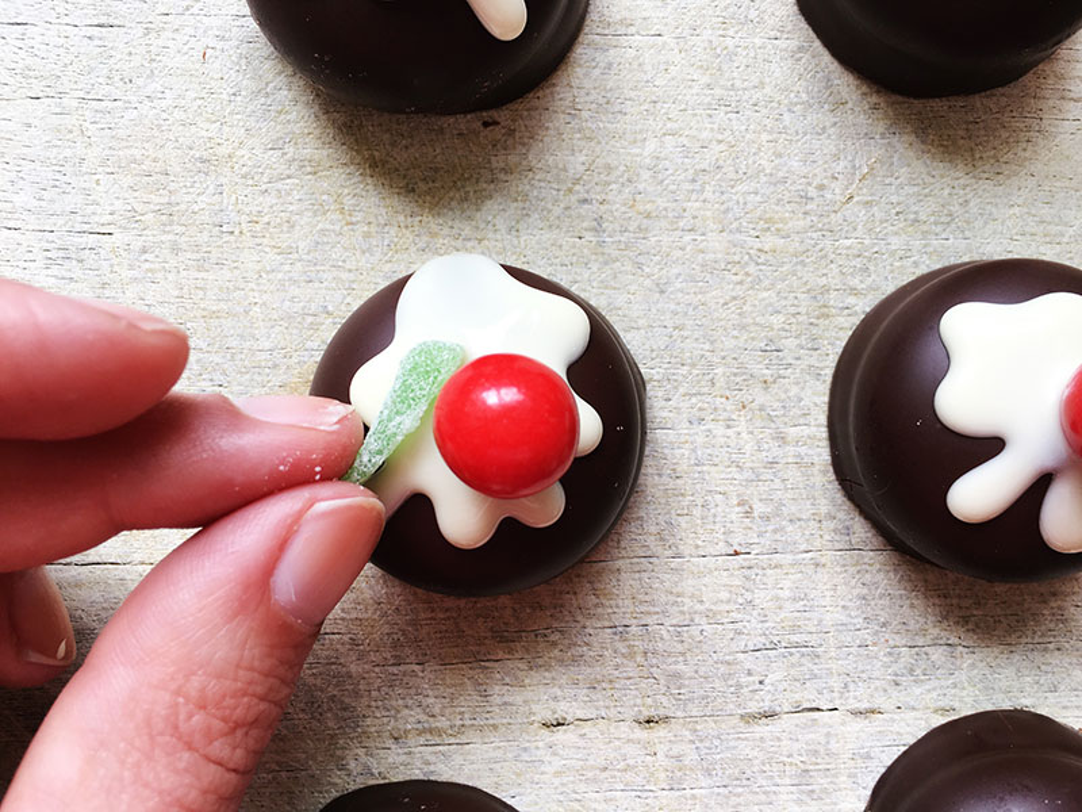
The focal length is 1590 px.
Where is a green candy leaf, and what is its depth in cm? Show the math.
Location: (406, 403)
Endpoints: (353, 481), (447, 341)
Size in pixels = √((447 - 353)² + (481 - 341)²) = 169 px
True size ≈ 2.2 cm
Depth = focal length · true size / size in pixels = 1590 · 2.2 / 169 = 20.7 cm
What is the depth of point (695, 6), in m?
0.24
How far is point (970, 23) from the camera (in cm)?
22.2
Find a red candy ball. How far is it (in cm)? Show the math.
Location: (506, 425)
Endpoints: (445, 383), (567, 467)
Size in pixels = √((567 - 445)² + (467 - 383)²) = 148 px
True size ≈ 1.8 cm
Depth = focal length · true size / size in pixels = 1590 · 1.8 / 148 = 19.3 cm
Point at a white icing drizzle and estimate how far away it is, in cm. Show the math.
Location: (479, 330)
Endpoints: (449, 539), (490, 260)
Size in pixels = √((490 - 449)² + (539 - 260)²) = 282 px
True size ≈ 3.8 cm
Depth = focal length · true size / size in pixels = 1590 · 3.8 / 282 = 21.4 cm
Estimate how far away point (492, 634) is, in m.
0.24
